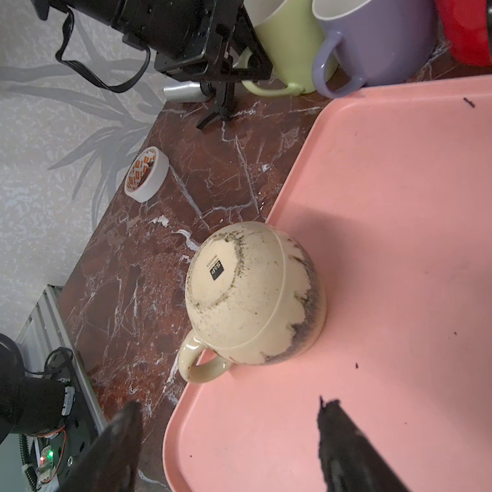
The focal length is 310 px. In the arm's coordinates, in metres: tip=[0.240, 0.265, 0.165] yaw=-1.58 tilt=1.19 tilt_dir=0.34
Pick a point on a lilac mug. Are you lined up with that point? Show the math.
Lilac mug: pixel (373, 25)
Where the gripper would land if it went straight down: (380, 436)
Error right in the picture ≈ 0.088 m, ignoring height (the point only appears left of the landing spot because of the viewpoint)
Error up in the picture ≈ 0.255 m
Picture right, in the arm's axes = (cos(yaw), sin(yaw)) = (cos(-1.58), sin(-1.58)) = (-0.009, -1.000)
Picture up, in the arm's axes = (-sin(yaw), cos(yaw)) = (1.000, -0.009)
Move = error right * picture right + error up * picture up = 0.088 * (-0.009, -1.000) + 0.255 * (1.000, -0.009) = (0.254, -0.090) m
New position = tip + move = (0.240, 0.265) + (0.254, -0.090) = (0.494, 0.175) m
Distance to move = sqrt(0.254^2 + (-0.090)^2) = 0.269 m
Lined up (within 0.02 m)? 0.269 >= 0.02, so no
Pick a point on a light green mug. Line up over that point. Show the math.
Light green mug: pixel (283, 25)
Where the gripper would land if it went straight down: (380, 436)
Error right in the picture ≈ 0.026 m, ignoring height (the point only appears left of the landing spot because of the viewpoint)
Error up in the picture ≈ 0.306 m
Picture right, in the arm's axes = (cos(yaw), sin(yaw)) = (cos(-1.58), sin(-1.58)) = (-0.009, -1.000)
Picture up, in the arm's axes = (-sin(yaw), cos(yaw)) = (1.000, -0.009)
Move = error right * picture right + error up * picture up = 0.026 * (-0.009, -1.000) + 0.306 * (1.000, -0.009) = (0.306, -0.029) m
New position = tip + move = (0.240, 0.265) + (0.306, -0.029) = (0.546, 0.236) m
Distance to move = sqrt(0.306^2 + (-0.029)^2) = 0.307 m
Lined up before moving (within 0.02 m)? 0.307 >= 0.02, so no
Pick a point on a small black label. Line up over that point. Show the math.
Small black label: pixel (216, 271)
Where the gripper would land if it went straight down: (380, 436)
Error right in the picture ≈ -0.057 m
Error up in the picture ≈ 0.091 m
Picture right, in the arm's axes = (cos(yaw), sin(yaw)) = (cos(-1.58), sin(-1.58)) = (-0.009, -1.000)
Picture up, in the arm's axes = (-sin(yaw), cos(yaw)) = (1.000, -0.009)
Move = error right * picture right + error up * picture up = -0.057 * (-0.009, -1.000) + 0.091 * (1.000, -0.009) = (0.092, 0.056) m
New position = tip + move = (0.240, 0.265) + (0.092, 0.056) = (0.332, 0.321) m
Distance to move = sqrt(0.092^2 + 0.056^2) = 0.108 m
Lined up before moving (within 0.02 m)? 0.108 >= 0.02, so no
